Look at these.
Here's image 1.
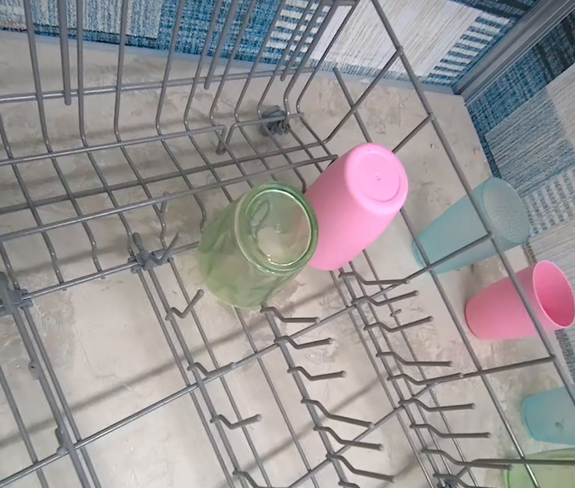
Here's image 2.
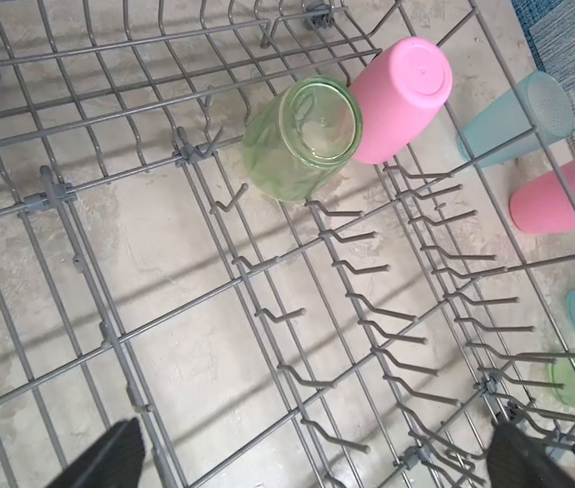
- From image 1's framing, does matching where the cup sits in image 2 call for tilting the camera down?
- Yes.
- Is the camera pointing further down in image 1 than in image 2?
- No.
